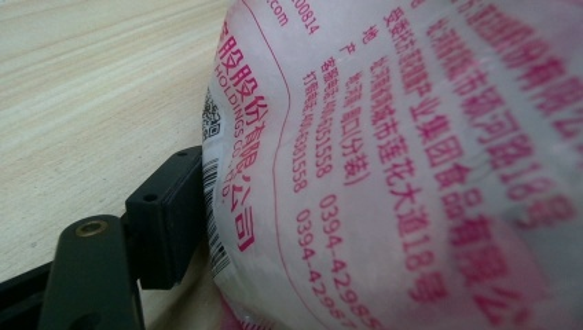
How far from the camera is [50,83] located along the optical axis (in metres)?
0.112

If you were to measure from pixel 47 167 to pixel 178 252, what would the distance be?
61mm

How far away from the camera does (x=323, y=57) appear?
65mm

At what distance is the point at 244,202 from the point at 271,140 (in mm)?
15

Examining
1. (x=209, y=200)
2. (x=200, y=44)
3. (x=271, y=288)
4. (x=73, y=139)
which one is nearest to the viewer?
(x=271, y=288)

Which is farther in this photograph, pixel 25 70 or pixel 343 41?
pixel 25 70

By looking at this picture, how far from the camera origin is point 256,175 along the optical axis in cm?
6.6

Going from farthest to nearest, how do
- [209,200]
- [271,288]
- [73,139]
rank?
[73,139]
[209,200]
[271,288]

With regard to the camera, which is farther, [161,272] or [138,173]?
[138,173]

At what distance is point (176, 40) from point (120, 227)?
0.106m

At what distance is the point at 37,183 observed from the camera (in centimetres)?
9.3

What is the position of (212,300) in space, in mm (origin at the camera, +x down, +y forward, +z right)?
(42, 91, -24)

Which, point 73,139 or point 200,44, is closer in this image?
point 73,139

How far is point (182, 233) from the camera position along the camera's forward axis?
0.075 m

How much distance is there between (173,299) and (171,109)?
72 millimetres

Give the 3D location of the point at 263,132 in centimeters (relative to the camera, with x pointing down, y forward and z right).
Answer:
(-0.8, 7.1, -0.6)

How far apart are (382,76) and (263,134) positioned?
0.030 meters

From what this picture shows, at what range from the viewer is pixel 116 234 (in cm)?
6.4

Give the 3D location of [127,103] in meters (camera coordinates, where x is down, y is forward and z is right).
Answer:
(-0.024, 0.117, -0.064)

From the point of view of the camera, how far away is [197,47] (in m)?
0.143

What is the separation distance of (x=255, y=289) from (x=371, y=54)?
0.175ft

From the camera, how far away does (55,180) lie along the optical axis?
0.095m

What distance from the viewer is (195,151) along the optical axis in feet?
0.303
